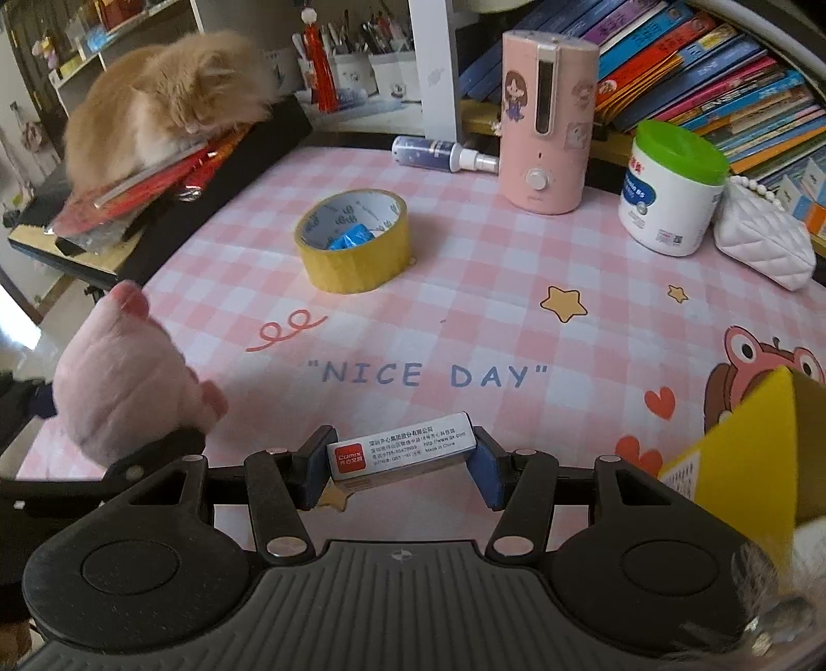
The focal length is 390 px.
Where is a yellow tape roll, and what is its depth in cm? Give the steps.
Position in the image: (354, 239)
Endpoints: (298, 247), (409, 236)
Span in pixels = √((409 - 298)² + (247 - 236)²) = 112 px
Real span ≈ 8.3 cm
Distance = focal length · real span / span in pixels = 390 · 8.3 / 112 = 28.9 cm
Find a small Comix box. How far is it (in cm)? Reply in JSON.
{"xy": [403, 449], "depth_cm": 12.2}
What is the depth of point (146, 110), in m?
0.323
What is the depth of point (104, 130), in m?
0.358
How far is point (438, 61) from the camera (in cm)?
31.7
